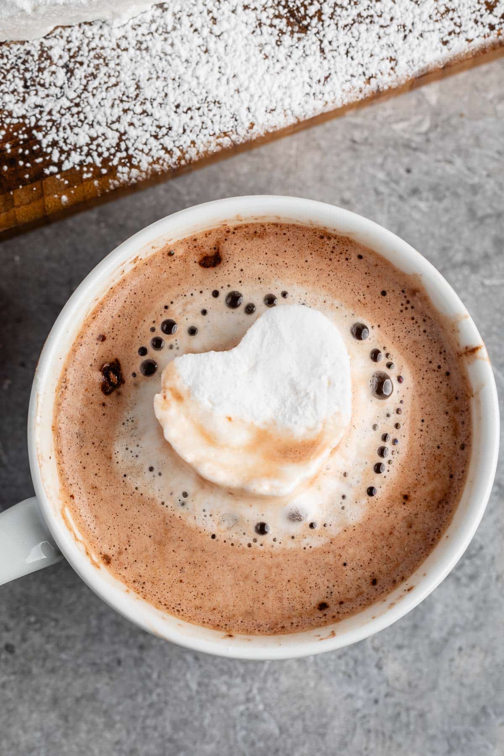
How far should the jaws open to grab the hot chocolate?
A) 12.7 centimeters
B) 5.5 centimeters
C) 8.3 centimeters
C
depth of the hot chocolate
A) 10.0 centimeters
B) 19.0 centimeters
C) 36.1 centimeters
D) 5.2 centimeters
B
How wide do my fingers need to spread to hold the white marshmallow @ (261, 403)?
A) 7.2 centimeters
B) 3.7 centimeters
B
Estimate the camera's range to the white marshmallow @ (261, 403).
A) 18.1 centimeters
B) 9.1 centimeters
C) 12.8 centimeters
A
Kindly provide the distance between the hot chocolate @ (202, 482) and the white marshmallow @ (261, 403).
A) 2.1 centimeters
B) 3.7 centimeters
A
